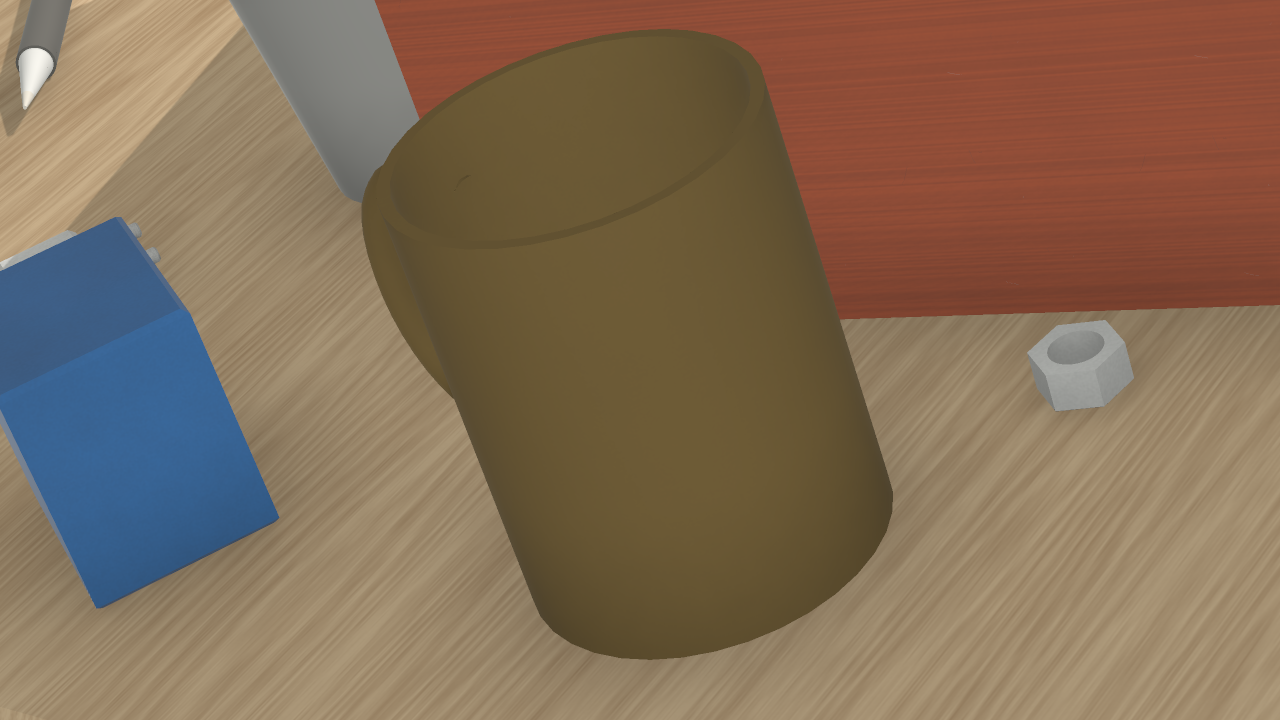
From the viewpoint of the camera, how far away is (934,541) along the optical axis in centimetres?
69.8

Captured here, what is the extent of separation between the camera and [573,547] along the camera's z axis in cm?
68.2

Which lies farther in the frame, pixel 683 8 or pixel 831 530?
pixel 683 8

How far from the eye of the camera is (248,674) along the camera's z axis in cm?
73.2

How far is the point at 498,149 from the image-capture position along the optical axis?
708mm

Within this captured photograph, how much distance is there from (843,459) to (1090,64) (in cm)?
10.5

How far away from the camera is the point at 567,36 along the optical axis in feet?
2.497

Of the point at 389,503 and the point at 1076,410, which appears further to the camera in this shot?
the point at 389,503

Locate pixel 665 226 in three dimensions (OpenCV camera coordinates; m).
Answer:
(0.005, -0.026, 0.638)

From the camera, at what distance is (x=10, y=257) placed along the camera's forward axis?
904mm

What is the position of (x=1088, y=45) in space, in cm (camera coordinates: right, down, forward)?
(9.8, -6.8, 71.1)

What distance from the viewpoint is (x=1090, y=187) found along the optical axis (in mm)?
733

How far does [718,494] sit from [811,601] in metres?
0.037

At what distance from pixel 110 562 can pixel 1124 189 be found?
250 millimetres

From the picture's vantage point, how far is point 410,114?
0.879m

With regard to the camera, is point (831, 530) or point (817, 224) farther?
point (817, 224)

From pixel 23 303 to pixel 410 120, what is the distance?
0.145 meters
